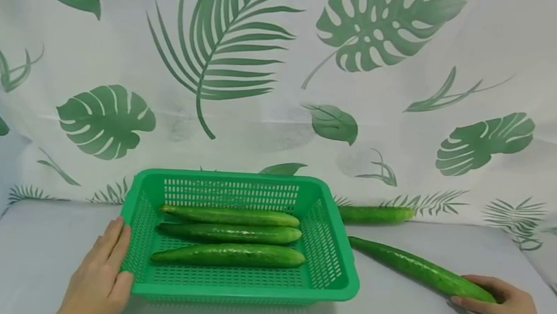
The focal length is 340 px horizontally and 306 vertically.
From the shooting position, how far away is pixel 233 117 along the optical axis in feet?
1.723

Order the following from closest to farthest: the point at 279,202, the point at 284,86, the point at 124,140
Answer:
the point at 284,86 → the point at 124,140 → the point at 279,202

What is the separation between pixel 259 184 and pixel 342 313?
10.93 inches

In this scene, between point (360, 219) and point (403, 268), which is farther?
point (360, 219)

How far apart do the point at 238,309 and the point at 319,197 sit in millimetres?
252

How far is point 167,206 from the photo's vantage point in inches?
23.78

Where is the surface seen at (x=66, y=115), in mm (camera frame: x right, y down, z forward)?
(-305, -69, 467)

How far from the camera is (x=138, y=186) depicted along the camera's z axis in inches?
21.85

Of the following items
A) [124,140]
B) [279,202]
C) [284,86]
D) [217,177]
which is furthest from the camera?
[279,202]

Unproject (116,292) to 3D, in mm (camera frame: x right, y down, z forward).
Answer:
(-196, 182, 378)

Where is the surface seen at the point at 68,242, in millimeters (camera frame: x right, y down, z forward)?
(-370, 166, 547)

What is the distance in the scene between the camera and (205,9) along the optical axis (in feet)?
1.344

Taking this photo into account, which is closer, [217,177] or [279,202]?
[217,177]

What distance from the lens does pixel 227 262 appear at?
0.545 m

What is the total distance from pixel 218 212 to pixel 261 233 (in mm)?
90

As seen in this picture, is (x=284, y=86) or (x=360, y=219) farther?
(x=360, y=219)

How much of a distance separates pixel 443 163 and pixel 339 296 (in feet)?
0.990

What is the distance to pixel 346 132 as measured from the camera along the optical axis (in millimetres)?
566

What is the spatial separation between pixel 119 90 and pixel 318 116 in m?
0.296

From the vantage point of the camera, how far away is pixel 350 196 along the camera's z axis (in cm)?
69.3

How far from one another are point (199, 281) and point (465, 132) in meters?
0.475

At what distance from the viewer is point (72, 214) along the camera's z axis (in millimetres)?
607

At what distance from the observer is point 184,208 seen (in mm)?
608
